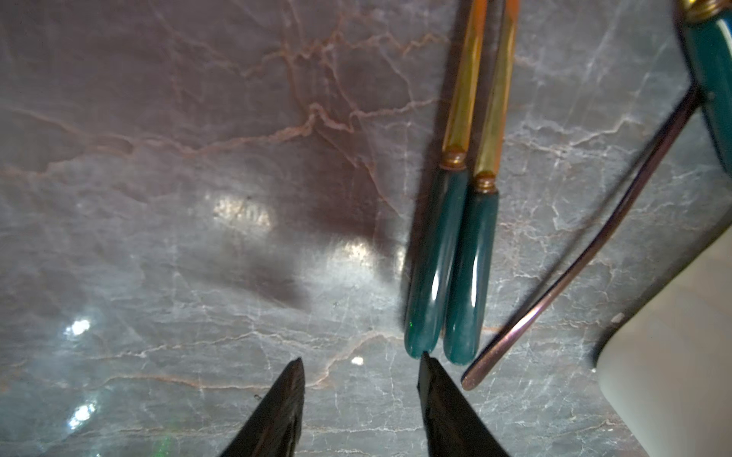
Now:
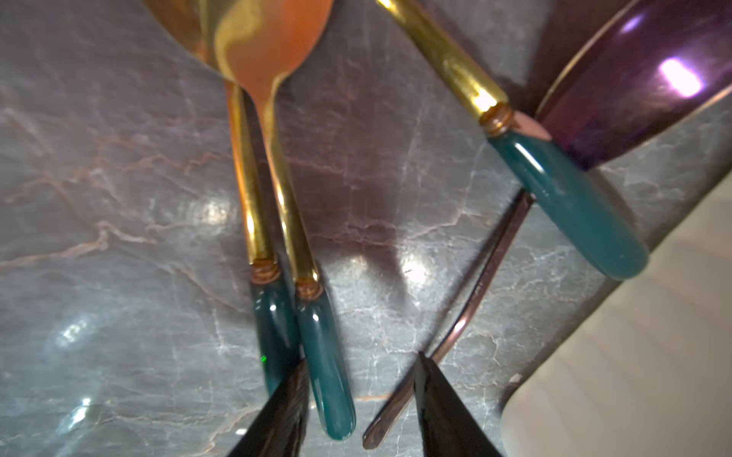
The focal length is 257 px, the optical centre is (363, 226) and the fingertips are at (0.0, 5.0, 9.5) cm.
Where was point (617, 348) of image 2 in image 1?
out of view
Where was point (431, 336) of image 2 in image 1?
[558, 261]
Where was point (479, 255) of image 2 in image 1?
[627, 170]
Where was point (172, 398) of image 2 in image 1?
[309, 314]
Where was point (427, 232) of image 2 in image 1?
[589, 139]
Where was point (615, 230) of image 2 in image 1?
out of view
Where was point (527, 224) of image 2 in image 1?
[677, 138]
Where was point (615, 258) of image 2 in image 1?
out of view
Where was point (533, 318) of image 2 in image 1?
[653, 247]
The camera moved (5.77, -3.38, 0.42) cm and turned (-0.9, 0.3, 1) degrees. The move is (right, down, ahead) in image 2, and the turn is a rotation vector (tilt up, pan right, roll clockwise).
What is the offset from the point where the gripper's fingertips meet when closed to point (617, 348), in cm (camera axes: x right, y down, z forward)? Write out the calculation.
In image 1: out of view, so can't triangulate
Depth ≈ 9.9 cm
Right of the camera ≈ 9.8 cm
Down from the camera ≈ 4.4 cm
Offset = (right, down, depth) - fingertips = (9.8, 4.4, 9.9) - (0.0, 5.0, 9.5) = (9.8, -0.6, 0.4) cm
Would the fingertips close on that exact spot? no
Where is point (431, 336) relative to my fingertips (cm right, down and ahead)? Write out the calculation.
In image 1: (558, 261)
Lens distortion: small
With the camera's turn undone = (558, 261) rotated by (0.9, -0.3, -1) degrees = (556, 253)
Disparity in x = 556 - 431 = 125 px
Pixels from centre = 556 - 363 = 193 px
Depth = (focal length * move right - pixels from centre * move ahead) / disparity = (257 * 5.77 - 193 * 0.42) / 125 = (1482.89 - 81.06) / 125 = 1401.83 / 125 = 11.2 cm
Right of the camera ≈ 3.0 cm
Down from the camera ≈ 4.5 cm
Offset = (right, down, depth) - fingertips = (3.0, 4.5, 11.2) - (0.0, 5.0, 9.5) = (3.0, -0.5, 1.7) cm
Would the fingertips close on that exact spot? no
